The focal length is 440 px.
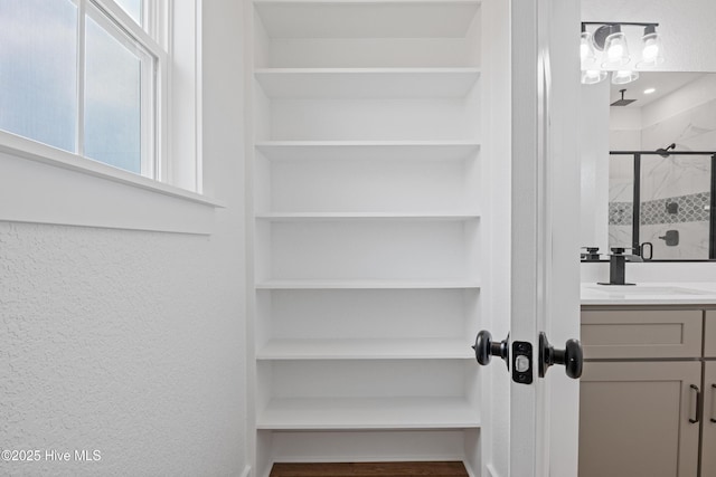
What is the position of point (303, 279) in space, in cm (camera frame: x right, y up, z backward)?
(-29, -22, -234)

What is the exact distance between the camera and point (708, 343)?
5.46 feet

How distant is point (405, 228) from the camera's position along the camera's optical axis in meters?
2.37

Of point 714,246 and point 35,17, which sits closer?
point 35,17

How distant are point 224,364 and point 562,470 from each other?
47.3 inches

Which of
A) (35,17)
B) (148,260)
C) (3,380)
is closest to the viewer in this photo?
(3,380)

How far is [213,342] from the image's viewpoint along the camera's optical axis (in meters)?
1.49

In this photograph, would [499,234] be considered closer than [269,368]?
Yes

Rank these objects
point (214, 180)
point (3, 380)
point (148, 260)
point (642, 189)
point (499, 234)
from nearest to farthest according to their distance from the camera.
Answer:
point (3, 380) < point (148, 260) < point (214, 180) < point (499, 234) < point (642, 189)

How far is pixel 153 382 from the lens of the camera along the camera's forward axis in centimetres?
106

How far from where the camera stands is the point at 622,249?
2.13 m

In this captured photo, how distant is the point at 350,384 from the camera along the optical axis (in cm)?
237

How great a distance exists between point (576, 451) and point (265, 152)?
1.73m

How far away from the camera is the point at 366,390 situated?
237 centimetres

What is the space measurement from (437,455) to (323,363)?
0.76m

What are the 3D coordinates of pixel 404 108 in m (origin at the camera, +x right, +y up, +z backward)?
(0.25, 0.69, -2.35)

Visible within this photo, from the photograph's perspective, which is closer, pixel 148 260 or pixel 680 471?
pixel 148 260

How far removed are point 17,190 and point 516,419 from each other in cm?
84

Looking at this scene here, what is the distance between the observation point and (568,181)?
130 centimetres

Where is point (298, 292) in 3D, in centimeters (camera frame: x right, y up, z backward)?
(-32, -29, -236)

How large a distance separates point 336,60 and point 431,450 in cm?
212

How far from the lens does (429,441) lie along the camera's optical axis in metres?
2.34

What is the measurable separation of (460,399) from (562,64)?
1745 mm
